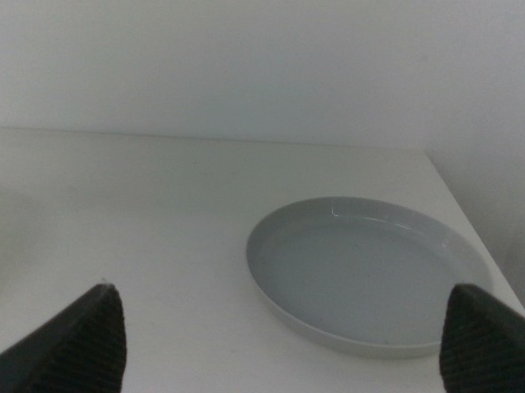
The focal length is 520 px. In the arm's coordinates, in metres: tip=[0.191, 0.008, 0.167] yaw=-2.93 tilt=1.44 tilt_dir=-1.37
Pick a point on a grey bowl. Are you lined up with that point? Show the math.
Grey bowl: pixel (367, 265)
Where the gripper would land if it went straight down: below the picture
Gap right in the picture ≈ 0.096 m
Gap up in the picture ≈ 0.251 m
Picture right, in the arm's axes = (cos(yaw), sin(yaw)) = (cos(-2.93), sin(-2.93)) = (-0.978, -0.210)
Picture up, in the arm's axes = (-sin(yaw), cos(yaw)) = (0.210, -0.978)
Move = gap right · picture right + gap up · picture up = 0.096 · (-0.978, -0.210) + 0.251 · (0.210, -0.978) = (-0.041, -0.266) m
Target = tip + move = (0.191, 0.008) + (-0.041, -0.266) = (0.150, -0.258) m
Distance to move = √((-0.041)² + (-0.266)²) = 0.269 m
Lined up (within 0.02 m)? 0.269 ≥ 0.02, so no
